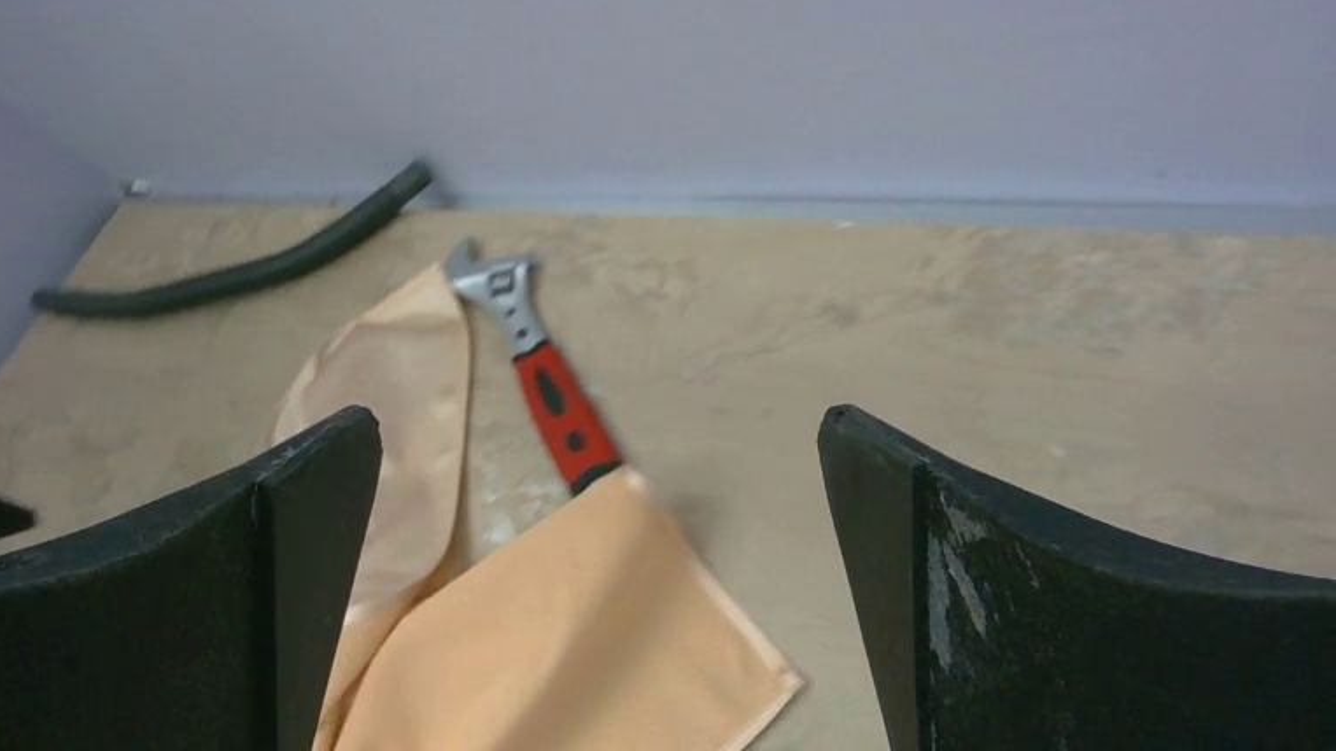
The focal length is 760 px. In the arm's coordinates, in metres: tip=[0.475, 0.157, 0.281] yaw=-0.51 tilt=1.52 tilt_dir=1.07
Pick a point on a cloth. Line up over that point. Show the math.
Cloth: at (575, 646)
Going straight down, the gripper lands at: (771, 690)
Error right in the picture: about -0.089 m
Error up in the picture: about 0.020 m
Picture right, in the arm's axes = (cos(yaw), sin(yaw)) = (cos(-0.51), sin(-0.51)) = (0.873, -0.488)
Picture up, in the arm's axes = (-sin(yaw), cos(yaw)) = (0.488, 0.873)
Move = error right * picture right + error up * picture up = -0.089 * (0.873, -0.488) + 0.020 * (0.488, 0.873) = (-0.068, 0.061) m
Goal = tip + move = (0.475, 0.157) + (-0.068, 0.061) = (0.407, 0.218) m
Length of the move = sqrt((-0.068)^2 + 0.061^2) = 0.091 m
Lined up already (within 0.02 m)? 0.091 >= 0.02, so no
